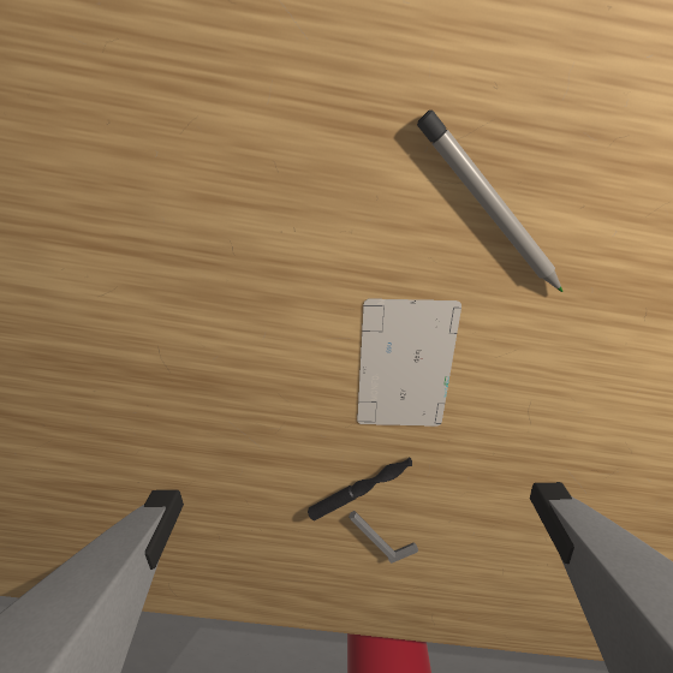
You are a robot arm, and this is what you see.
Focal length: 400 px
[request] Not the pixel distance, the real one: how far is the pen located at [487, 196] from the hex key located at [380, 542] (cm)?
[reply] 25 cm
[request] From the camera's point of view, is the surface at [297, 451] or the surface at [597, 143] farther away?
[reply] the surface at [297, 451]
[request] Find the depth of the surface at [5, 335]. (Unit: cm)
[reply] 23 cm
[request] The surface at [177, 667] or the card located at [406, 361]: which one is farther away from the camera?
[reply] the surface at [177, 667]
